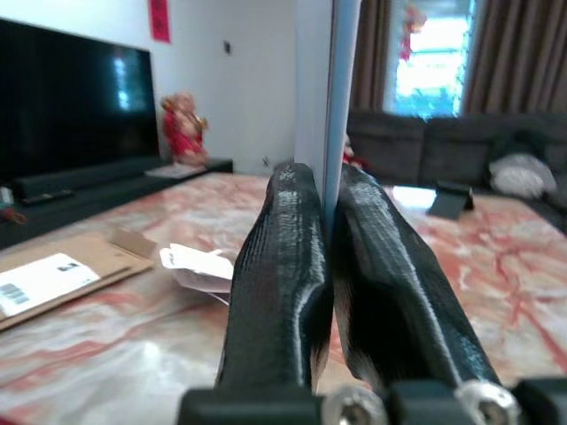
Distance of point (x=89, y=380) from the lens? I need it in cm. A rough figure will do. Just the number.

30

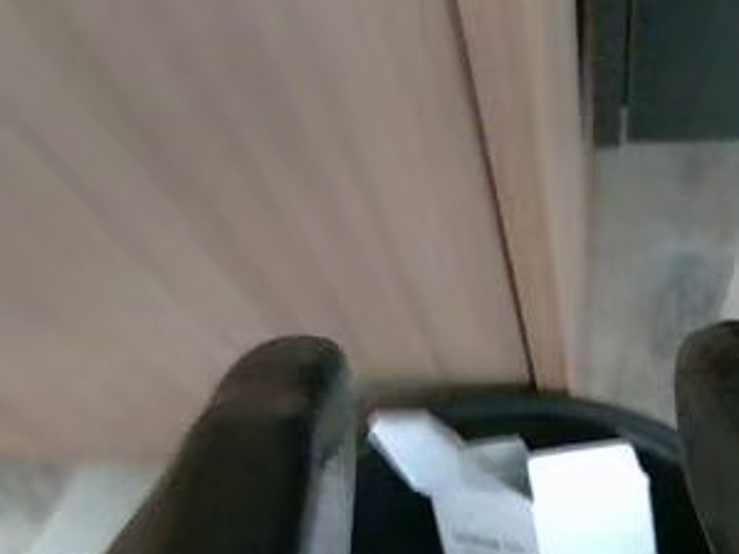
Distance of point (x=369, y=295) from the lens? I need it in cm. A rough figure will do. Just the number.

39

